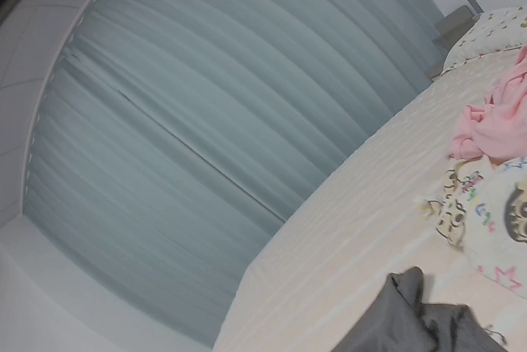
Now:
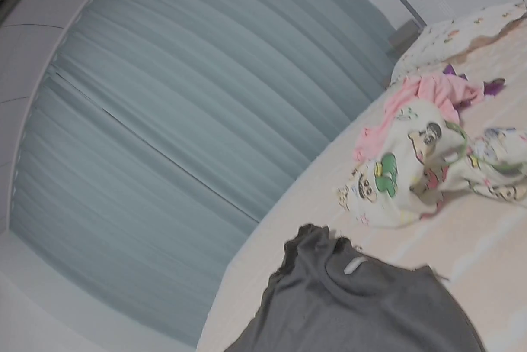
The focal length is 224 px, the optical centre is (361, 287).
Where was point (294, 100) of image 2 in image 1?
[328, 85]
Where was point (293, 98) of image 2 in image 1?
[327, 82]
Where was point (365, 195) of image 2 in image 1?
[521, 234]
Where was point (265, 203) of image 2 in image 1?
[291, 199]
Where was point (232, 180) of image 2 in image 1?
[255, 172]
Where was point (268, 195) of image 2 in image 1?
[293, 189]
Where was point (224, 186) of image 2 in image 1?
[246, 178]
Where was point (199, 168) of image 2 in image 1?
[219, 158]
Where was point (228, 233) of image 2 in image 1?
[248, 230]
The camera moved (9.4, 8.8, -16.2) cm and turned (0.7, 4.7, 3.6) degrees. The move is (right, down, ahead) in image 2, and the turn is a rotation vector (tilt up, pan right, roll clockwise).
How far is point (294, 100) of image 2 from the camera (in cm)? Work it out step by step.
Same point in image 1: (328, 85)
Lens distortion: too large to triangulate
Depth by eye ≈ 115.4 cm
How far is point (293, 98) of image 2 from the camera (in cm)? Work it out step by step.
Same point in image 1: (327, 82)
Lens distortion: too large to triangulate
Depth by eye ≈ 114.5 cm
